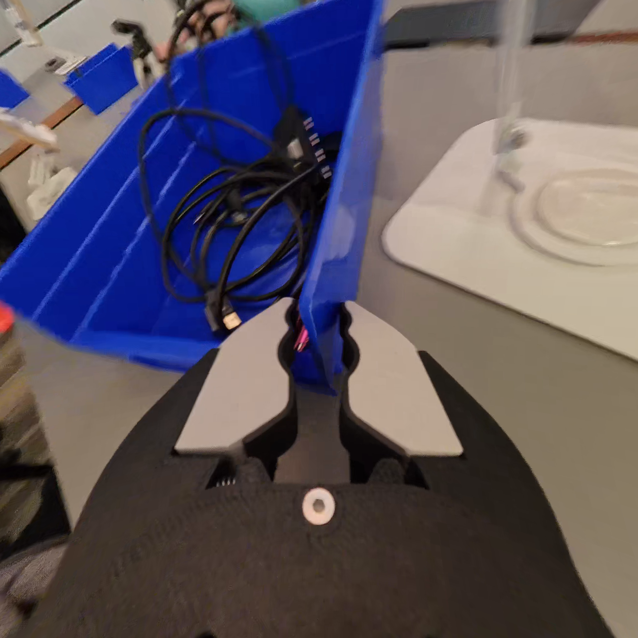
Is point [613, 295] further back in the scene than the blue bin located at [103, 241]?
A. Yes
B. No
B
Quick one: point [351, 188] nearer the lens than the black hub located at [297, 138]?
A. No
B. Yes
B
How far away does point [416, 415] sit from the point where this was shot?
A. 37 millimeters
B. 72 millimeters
B
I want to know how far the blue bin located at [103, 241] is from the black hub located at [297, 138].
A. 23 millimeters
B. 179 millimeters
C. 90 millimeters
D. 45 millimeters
B
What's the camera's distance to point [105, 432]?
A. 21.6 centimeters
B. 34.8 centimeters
A
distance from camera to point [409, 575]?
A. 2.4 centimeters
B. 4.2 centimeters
B
